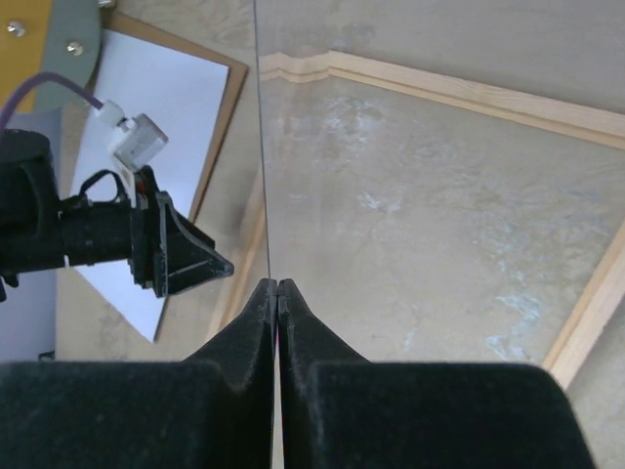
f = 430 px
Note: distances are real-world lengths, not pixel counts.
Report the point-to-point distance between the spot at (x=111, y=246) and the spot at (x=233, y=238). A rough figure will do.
168mm
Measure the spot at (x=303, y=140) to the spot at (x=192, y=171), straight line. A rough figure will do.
172mm
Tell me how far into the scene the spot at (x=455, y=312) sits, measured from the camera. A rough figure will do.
378mm
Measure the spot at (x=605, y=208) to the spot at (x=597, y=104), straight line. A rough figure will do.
76mm
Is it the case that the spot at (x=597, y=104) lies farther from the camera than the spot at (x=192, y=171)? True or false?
false
